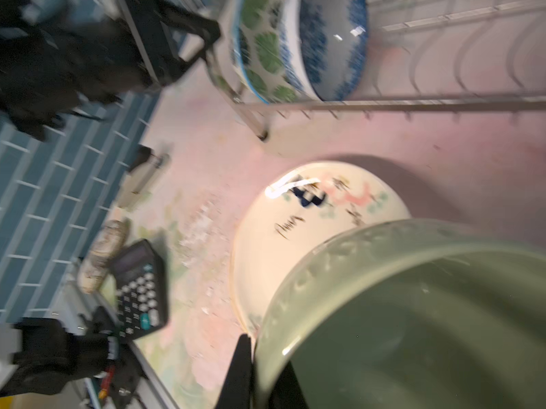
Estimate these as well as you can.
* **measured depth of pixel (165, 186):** 18.5 in
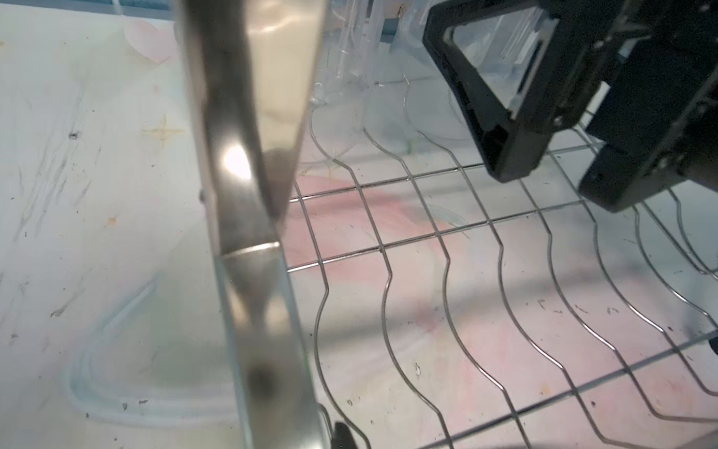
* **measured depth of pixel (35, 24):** 10.0 in
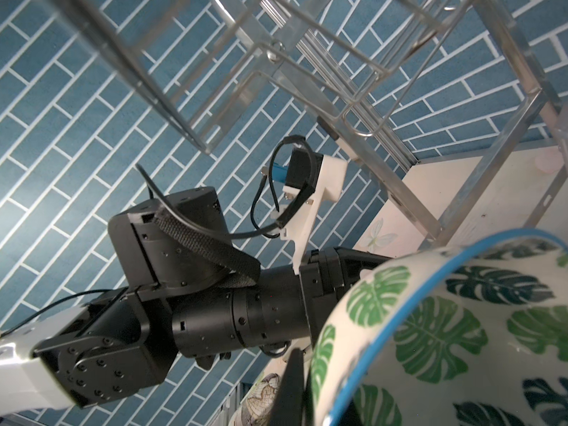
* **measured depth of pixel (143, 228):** 6.1 in
